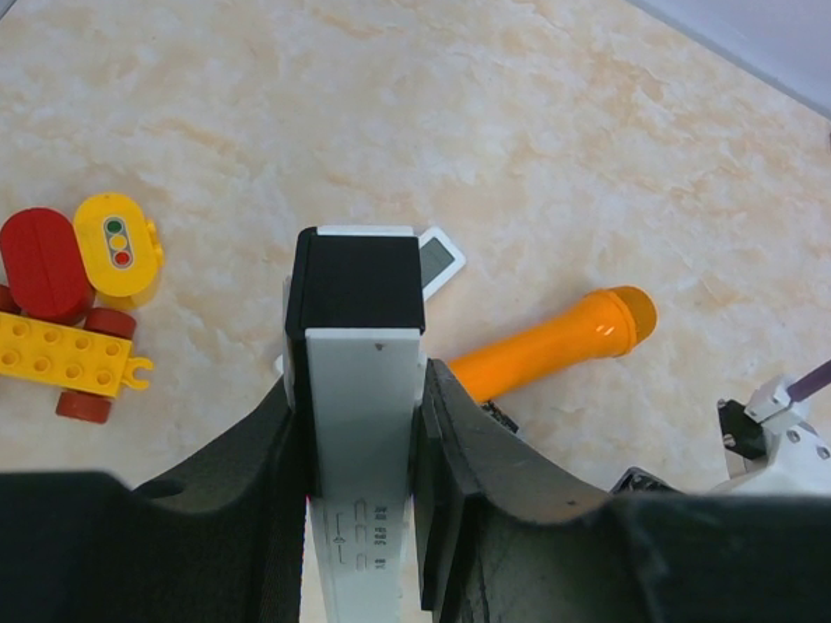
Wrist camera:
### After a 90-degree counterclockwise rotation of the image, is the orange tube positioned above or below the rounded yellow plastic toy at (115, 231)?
Above.

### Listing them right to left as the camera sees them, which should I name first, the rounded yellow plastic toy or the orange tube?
The orange tube.

